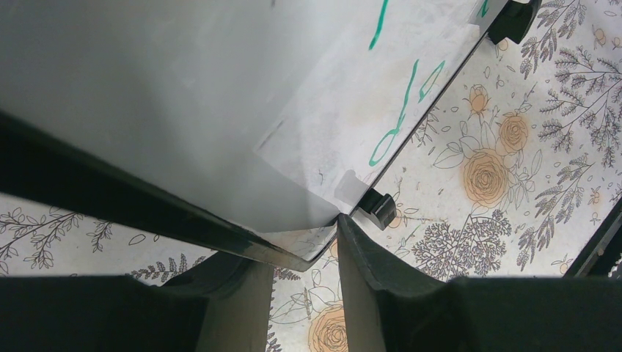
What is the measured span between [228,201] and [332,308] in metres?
0.153

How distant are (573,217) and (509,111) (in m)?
0.103

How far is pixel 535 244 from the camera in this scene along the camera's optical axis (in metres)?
0.235

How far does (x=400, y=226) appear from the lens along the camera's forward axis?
204 millimetres

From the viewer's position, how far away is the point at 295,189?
0.085 m

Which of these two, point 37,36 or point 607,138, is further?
point 607,138

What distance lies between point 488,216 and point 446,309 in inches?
8.39

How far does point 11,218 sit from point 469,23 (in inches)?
9.07

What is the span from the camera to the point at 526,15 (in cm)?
19.8

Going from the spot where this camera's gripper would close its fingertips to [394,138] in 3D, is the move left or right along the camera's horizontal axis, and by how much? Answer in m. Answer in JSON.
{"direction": "right", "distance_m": 0.042}

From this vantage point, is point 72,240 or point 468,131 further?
point 468,131

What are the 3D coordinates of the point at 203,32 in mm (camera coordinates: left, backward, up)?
(13, -36, 17)

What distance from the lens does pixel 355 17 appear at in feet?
0.188

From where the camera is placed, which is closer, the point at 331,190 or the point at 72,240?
the point at 331,190

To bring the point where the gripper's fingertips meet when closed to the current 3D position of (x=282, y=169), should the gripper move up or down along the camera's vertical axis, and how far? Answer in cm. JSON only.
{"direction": "up", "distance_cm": 2.1}

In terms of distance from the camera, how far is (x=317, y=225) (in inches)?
4.98

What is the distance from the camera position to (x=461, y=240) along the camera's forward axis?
21.7cm

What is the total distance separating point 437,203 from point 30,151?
21.3cm

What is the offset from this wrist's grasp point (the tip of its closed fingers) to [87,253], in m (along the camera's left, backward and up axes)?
(0.110, -0.007, -0.018)

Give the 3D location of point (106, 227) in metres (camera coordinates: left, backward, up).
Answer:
(0.105, -0.159, -0.025)

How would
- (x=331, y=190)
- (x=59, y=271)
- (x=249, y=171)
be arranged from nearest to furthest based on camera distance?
1. (x=249, y=171)
2. (x=331, y=190)
3. (x=59, y=271)

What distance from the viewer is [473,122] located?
8.62 inches

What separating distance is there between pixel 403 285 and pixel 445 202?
0.524ft

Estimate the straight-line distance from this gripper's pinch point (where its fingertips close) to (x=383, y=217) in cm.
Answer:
4.6

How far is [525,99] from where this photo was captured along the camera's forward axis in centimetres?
23.2

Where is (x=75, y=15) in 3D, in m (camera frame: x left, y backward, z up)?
(0.023, -0.030, 0.016)

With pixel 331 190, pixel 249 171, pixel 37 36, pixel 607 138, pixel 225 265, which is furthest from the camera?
pixel 607 138
